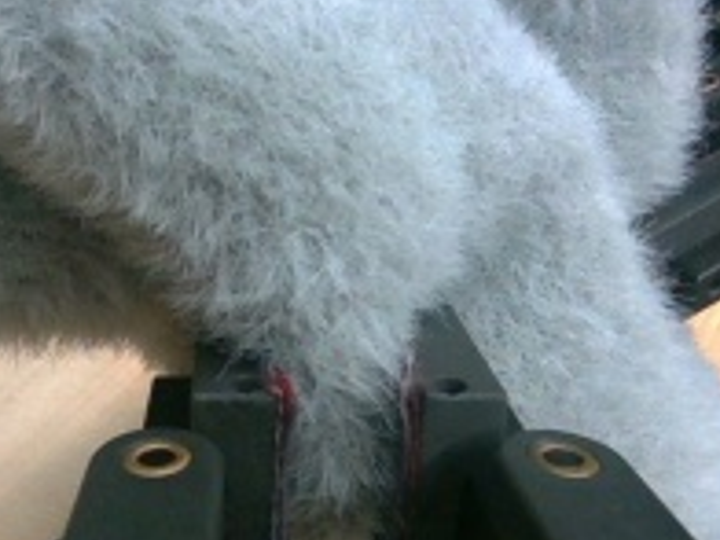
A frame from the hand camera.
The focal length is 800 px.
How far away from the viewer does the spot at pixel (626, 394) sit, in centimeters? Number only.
10.9
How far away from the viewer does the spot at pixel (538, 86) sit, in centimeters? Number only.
10.0
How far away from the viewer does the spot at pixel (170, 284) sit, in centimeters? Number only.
8.8
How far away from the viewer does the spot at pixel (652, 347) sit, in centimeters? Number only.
11.1
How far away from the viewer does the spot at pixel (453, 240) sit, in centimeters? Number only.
9.8
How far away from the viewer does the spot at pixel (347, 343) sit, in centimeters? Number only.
9.0
